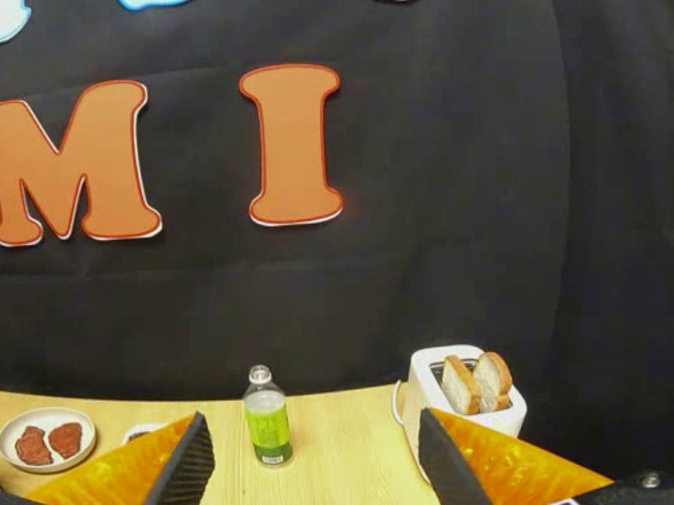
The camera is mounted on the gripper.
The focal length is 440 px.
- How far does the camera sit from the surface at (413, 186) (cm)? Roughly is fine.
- 79cm
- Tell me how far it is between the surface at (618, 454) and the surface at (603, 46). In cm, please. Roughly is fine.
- 97cm
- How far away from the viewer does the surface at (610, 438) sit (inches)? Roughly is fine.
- 28in
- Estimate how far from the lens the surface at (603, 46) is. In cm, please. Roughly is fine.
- 64cm
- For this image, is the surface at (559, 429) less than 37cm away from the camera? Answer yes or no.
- no
